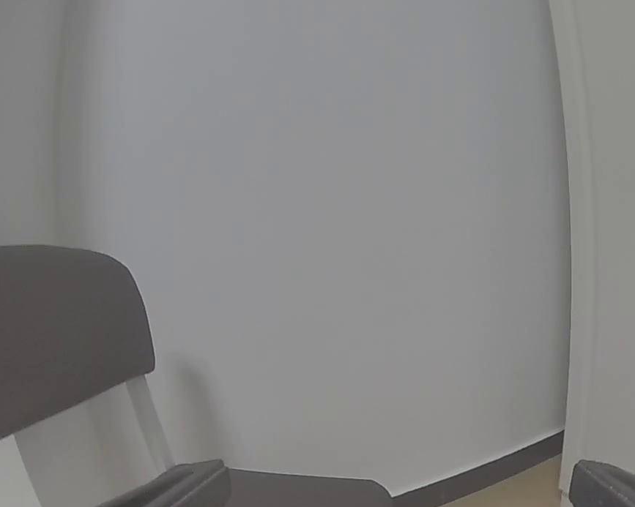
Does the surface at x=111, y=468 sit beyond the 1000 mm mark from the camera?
no
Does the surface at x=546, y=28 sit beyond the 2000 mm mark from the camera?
no
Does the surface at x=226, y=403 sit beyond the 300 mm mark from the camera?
yes
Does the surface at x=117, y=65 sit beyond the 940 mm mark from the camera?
no
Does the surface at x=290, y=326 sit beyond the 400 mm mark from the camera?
yes
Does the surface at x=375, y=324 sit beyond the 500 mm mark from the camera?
yes
